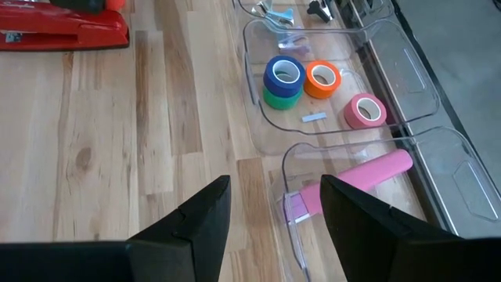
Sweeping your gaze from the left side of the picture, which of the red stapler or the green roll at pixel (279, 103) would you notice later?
The green roll.

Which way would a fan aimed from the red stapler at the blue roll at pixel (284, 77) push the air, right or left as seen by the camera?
Right.

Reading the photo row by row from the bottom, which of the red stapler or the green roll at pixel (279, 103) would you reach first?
The green roll.

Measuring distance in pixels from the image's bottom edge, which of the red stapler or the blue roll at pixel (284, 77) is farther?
The red stapler.

